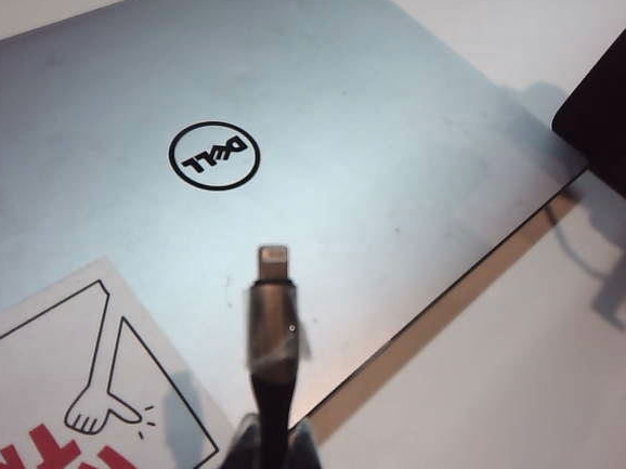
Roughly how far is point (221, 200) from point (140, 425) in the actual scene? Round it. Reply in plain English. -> Straight line: 0.09 m.
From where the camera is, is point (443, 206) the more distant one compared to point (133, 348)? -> yes
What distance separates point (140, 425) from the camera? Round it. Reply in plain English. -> Somewhere near 0.16 m.
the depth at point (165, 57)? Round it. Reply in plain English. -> 0.26 m.
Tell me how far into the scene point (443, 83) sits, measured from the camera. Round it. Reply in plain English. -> About 0.28 m from the camera.
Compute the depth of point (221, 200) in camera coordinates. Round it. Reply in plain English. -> Its depth is about 0.21 m.
